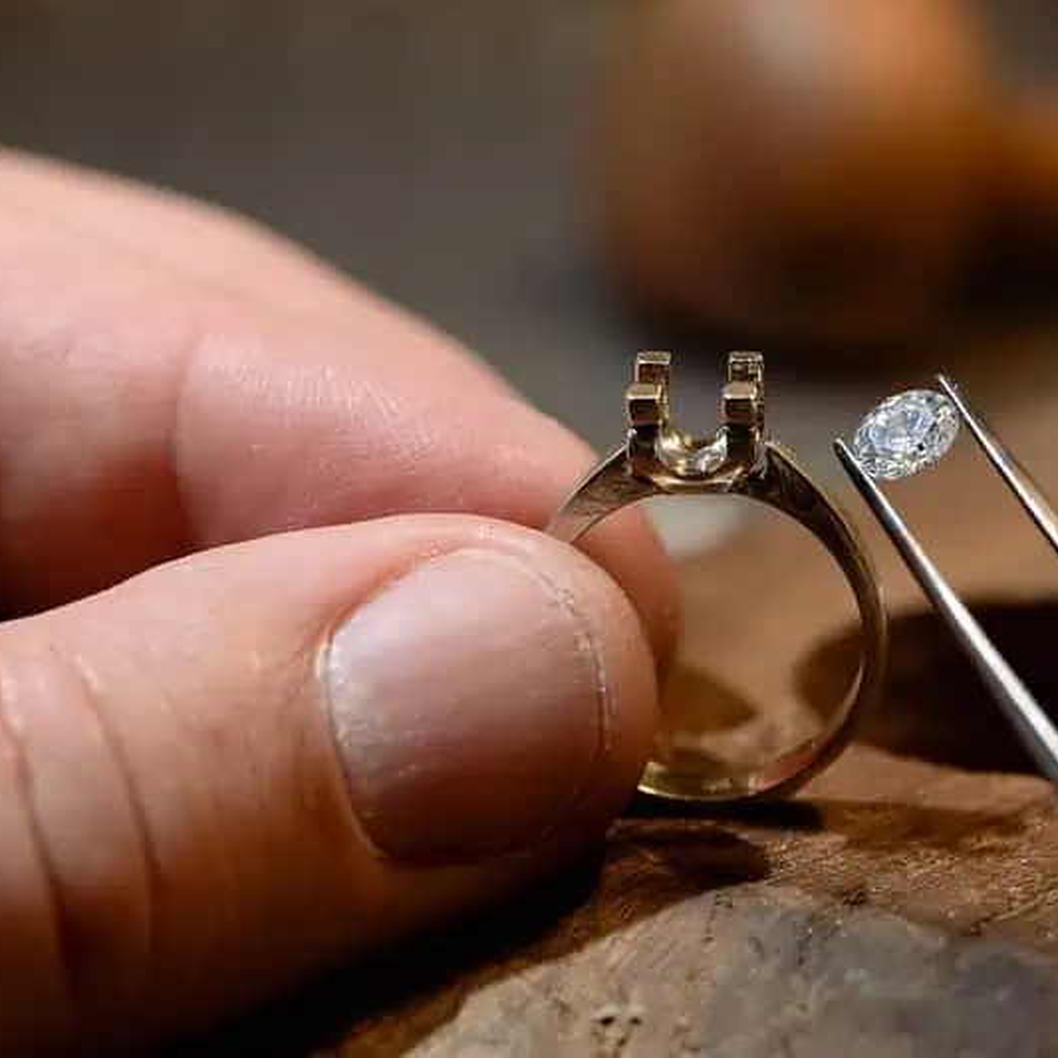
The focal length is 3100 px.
What would a ruler say the gold ring at <747, 479> is, lengthwise, in cm? No need to be exact. Format: JSON -> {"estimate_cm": 3}
Estimate the camera's range to the gold ring at <747, 479>. Answer in cm. No need to be exact. Format: JSON -> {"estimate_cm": 18}
